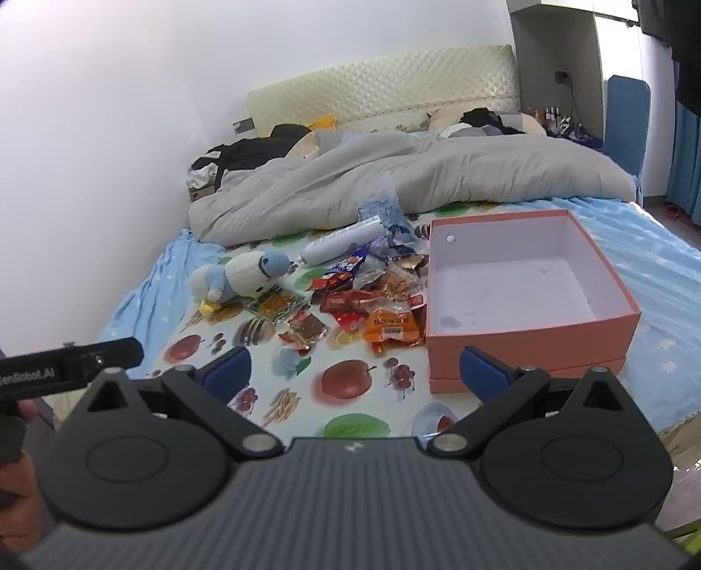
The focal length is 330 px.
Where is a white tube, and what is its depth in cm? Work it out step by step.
Pixel: (346, 240)
Opposite edges: (298, 259), (383, 226)
Size in pixels = sqrt((383 - 298)^2 + (259 - 226)^2) = 91 px
Real size: about 23.1 cm
Depth = focal length * real size / size in pixels = 330 * 23.1 / 91 = 83.8 cm
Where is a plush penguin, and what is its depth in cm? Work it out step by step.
Pixel: (246, 274)
Opposite edges: (233, 258), (248, 297)
Size in pixels = sqrt((248 - 233)^2 + (297 - 258)^2) = 42 px
Real size: about 9.9 cm
Depth = focal length * real size / size in pixels = 330 * 9.9 / 42 = 77.8 cm
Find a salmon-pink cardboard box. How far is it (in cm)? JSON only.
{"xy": [524, 287], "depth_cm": 58.3}
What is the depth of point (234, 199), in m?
1.183
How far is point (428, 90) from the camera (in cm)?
181.4
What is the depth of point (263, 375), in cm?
54.9
